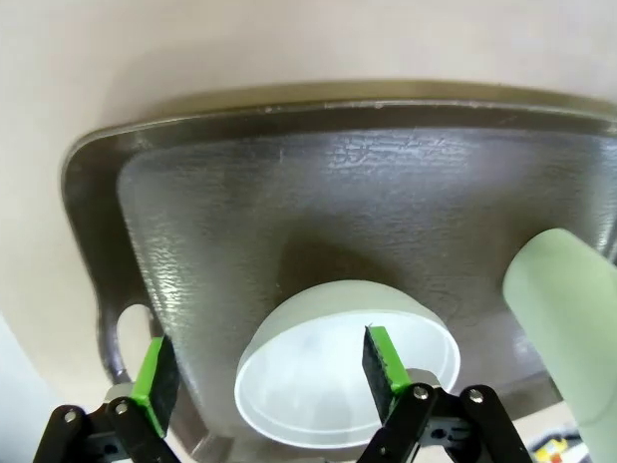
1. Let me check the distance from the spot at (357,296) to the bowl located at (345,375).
9.1 cm
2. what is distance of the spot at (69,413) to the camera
8.2 cm
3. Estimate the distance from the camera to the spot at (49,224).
16.9 cm
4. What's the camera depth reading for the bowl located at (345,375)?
21.5 cm
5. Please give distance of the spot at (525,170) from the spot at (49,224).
27.1 cm
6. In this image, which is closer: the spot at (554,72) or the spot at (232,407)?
the spot at (554,72)
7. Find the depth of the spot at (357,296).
15.0 cm
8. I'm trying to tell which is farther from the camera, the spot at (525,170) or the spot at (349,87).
the spot at (525,170)
